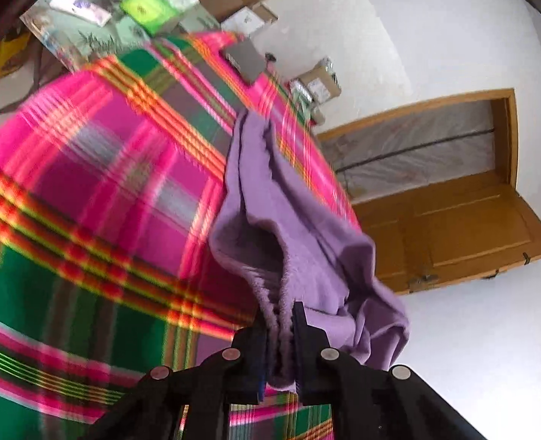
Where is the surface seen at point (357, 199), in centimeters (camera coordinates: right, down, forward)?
(81.8, -20.6, 208.6)

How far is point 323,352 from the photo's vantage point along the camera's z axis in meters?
0.076

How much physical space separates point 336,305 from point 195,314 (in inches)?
7.29

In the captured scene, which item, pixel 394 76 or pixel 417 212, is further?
pixel 417 212

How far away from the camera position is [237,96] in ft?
0.911

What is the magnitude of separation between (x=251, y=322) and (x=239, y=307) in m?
0.020

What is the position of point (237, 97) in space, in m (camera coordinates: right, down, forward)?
(-0.044, -0.164, 0.277)

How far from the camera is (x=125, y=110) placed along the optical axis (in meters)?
0.136

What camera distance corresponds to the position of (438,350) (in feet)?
3.181

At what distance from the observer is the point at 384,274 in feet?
4.295

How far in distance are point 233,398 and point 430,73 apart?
1620mm

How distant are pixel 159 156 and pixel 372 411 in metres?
0.190

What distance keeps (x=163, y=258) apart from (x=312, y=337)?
106 millimetres

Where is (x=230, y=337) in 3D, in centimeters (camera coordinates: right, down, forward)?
(-3.3, 9.4, 16.9)

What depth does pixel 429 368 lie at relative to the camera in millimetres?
931

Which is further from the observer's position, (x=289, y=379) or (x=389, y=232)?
(x=389, y=232)

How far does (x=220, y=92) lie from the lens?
247 mm

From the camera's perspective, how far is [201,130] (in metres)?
0.206

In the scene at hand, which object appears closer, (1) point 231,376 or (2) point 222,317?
(1) point 231,376

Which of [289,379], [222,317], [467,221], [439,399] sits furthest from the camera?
[467,221]

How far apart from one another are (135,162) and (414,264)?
1500 millimetres

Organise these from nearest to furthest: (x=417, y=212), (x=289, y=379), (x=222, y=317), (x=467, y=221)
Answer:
1. (x=289, y=379)
2. (x=222, y=317)
3. (x=467, y=221)
4. (x=417, y=212)

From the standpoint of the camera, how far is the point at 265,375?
0.237 ft
